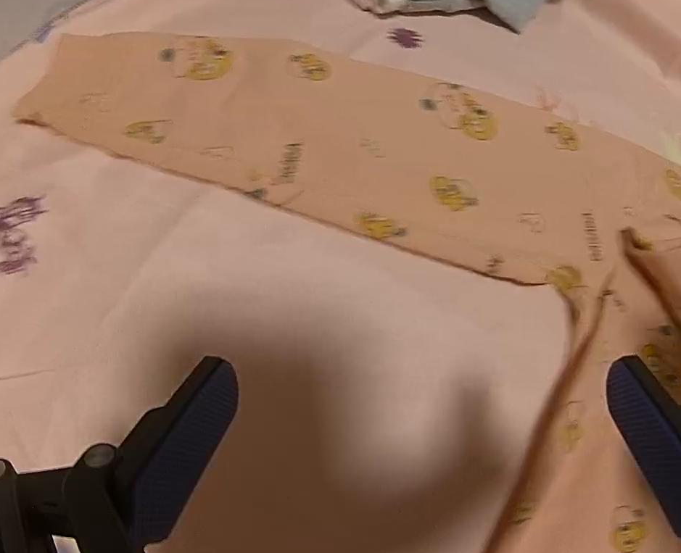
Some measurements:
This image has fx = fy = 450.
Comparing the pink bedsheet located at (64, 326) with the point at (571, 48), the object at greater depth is the point at (571, 48).
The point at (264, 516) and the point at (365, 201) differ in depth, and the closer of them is the point at (264, 516).
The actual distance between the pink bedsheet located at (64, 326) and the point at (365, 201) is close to 16 centimeters.
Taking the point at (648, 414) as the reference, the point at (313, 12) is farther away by 21 centimeters.
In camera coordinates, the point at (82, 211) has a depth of 19 centimeters.
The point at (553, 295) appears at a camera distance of 21 centimeters.
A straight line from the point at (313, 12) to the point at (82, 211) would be 21 centimeters long.
